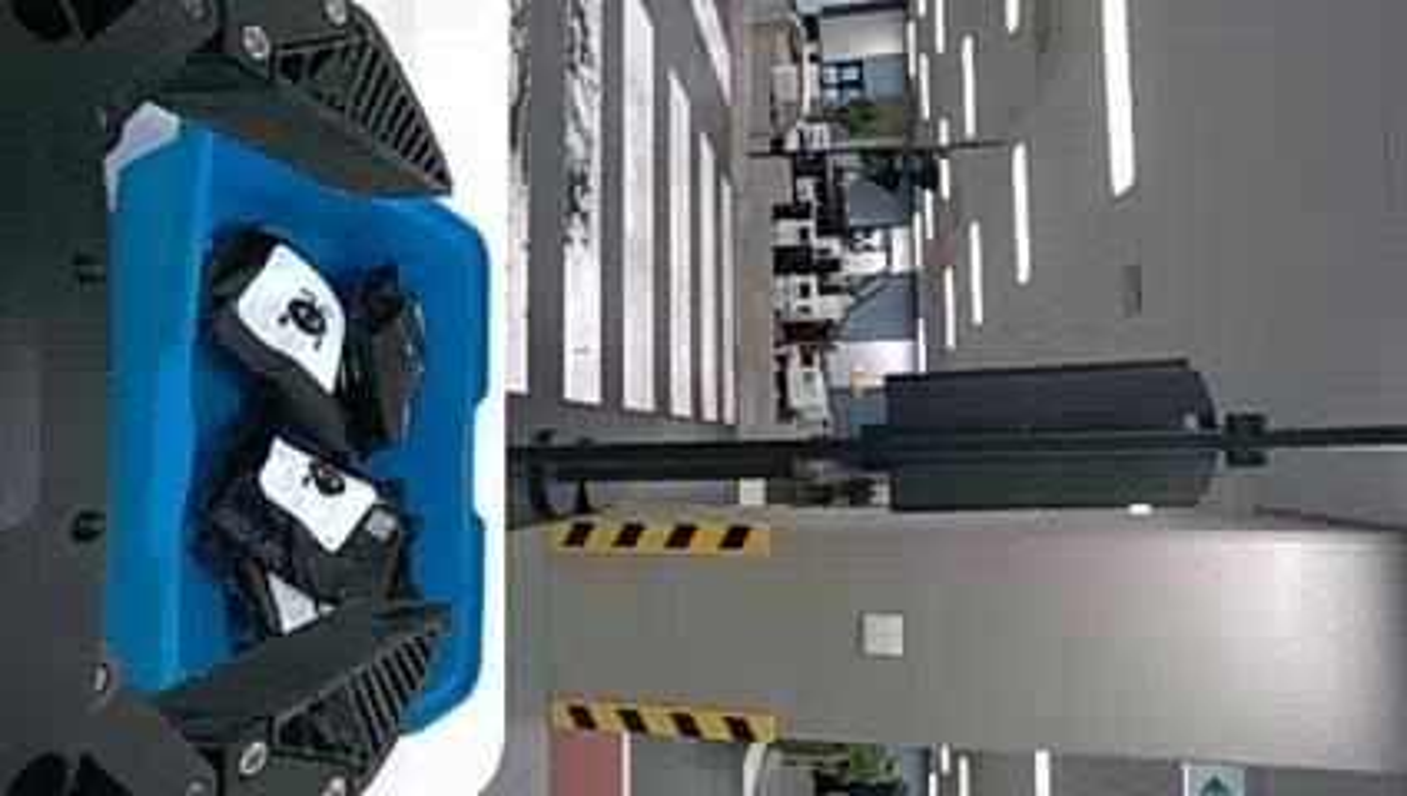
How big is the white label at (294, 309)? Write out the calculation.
Real size ≈ 5.5 cm
Endpoints: (256, 281), (341, 344)
Size in pixels = √((341 - 256)² + (344 - 281)²) = 106 px
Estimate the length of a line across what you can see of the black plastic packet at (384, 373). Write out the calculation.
Real size ≈ 11.8 cm
Endpoints: (375, 450), (397, 266)
Size in pixels = √((397 - 375)² + (450 - 266)²) = 185 px
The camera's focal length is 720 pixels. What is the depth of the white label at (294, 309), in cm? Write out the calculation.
Distance = focal length × real size / size in pixels = 720 × 5.5 / 106 = 37.4 cm
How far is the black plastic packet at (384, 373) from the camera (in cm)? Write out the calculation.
Distance = focal length × real size / size in pixels = 720 × 11.8 / 185 = 45.9 cm
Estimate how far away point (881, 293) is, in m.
10.072
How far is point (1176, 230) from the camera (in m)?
3.644
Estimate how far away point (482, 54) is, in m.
0.663
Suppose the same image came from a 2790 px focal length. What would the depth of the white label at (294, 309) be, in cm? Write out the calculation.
Distance = focal length × real size / size in pixels = 2790 × 5.5 / 106 = 144.8 cm
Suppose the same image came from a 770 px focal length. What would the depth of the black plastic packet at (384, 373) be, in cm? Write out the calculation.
Distance = focal length × real size / size in pixels = 770 × 11.8 / 185 = 49.1 cm
